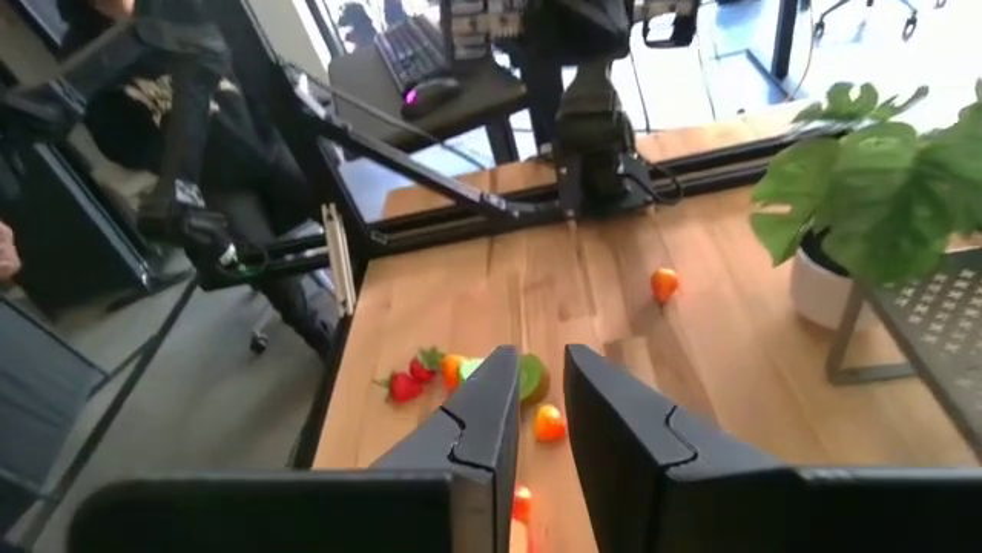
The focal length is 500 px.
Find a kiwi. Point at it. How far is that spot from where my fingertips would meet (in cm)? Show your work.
Where the fingertips would meet: pixel (549, 361), depth ≈ 10.9 cm
Kiwi: pixel (533, 375), depth ≈ 48.1 cm
Ahead = object depth − fingertip depth = 48.1 − 10.9 = 37.2 cm
Right of the fingertips ≈ 2.1 cm
Down from the fingertips ≈ 7.7 cm
Straight-line distance = √(ahead² + right² + down²) = √(37.2² + 2.1² + 7.7²) = 38.0 cm
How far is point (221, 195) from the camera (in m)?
1.362
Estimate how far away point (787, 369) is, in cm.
45.8
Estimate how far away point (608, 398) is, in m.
0.077
